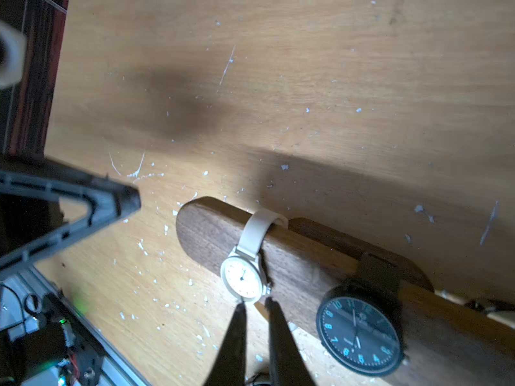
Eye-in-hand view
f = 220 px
**Question:** How far should I advance the hand so its fingertips are level with the white watch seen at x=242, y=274?
**Answer:** 3.9 cm.

**Question:** Compute the lateral displacement of the white watch from the center of the fingertips.
**Answer:** Left: 0.7 cm.

